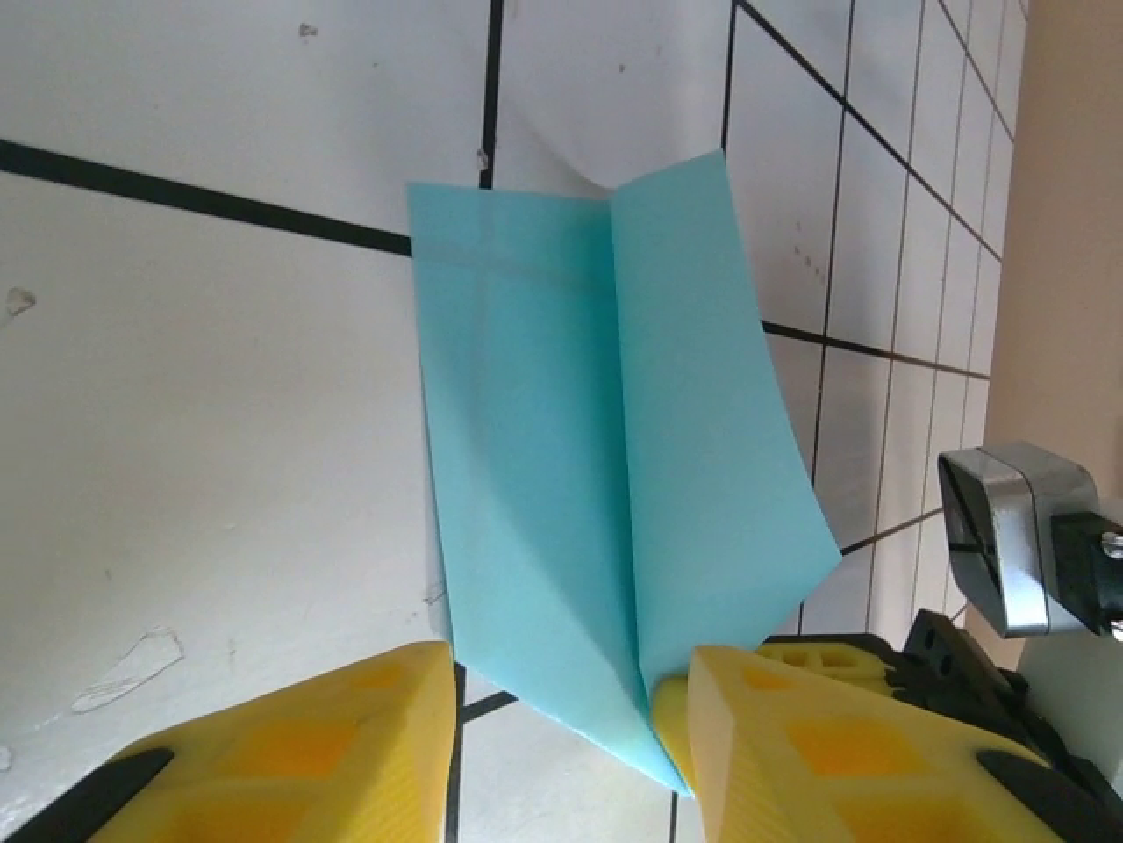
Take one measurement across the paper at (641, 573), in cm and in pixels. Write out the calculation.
Real size ≈ 16.5 cm
Opposite edges: (600, 203), (665, 782)
Size in the image = sqrt((665 - 600)^2 + (782 - 203)^2) = 583 px
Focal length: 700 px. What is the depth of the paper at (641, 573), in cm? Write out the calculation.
Distance = focal length * real size / size in the image = 700 * 16.5 / 583 = 19.8 cm
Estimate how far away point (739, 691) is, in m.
0.076
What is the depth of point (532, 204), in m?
0.157
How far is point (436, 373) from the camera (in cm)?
14.1
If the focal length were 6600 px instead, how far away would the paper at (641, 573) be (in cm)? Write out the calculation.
Distance = focal length * real size / size in the image = 6600 * 16.5 / 583 = 186.8 cm
